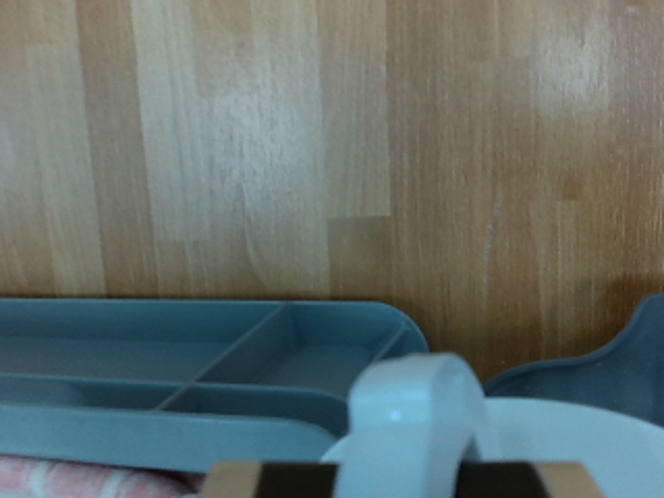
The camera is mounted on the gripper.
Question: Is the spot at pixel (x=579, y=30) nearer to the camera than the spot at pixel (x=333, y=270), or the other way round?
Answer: Looks like the spot at pixel (x=579, y=30).

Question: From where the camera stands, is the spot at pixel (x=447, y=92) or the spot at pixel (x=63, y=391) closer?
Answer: The spot at pixel (x=63, y=391) sits closer.

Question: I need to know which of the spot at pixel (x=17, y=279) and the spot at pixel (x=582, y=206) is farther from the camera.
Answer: The spot at pixel (x=17, y=279), by depth.

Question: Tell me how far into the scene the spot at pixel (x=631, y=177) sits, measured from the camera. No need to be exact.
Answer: Roughly 235 mm.

